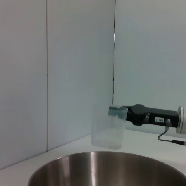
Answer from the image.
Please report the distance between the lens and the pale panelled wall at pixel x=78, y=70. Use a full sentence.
Along the camera's viewing axis, the pale panelled wall at pixel x=78, y=70 is 81.4 centimetres out.
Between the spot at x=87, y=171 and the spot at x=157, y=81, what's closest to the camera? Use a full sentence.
Checking the spot at x=87, y=171 against the spot at x=157, y=81, the one with less depth is the spot at x=87, y=171.
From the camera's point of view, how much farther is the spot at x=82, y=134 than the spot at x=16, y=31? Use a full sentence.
From the camera, the spot at x=82, y=134 is more distant than the spot at x=16, y=31 by 27.1 centimetres.
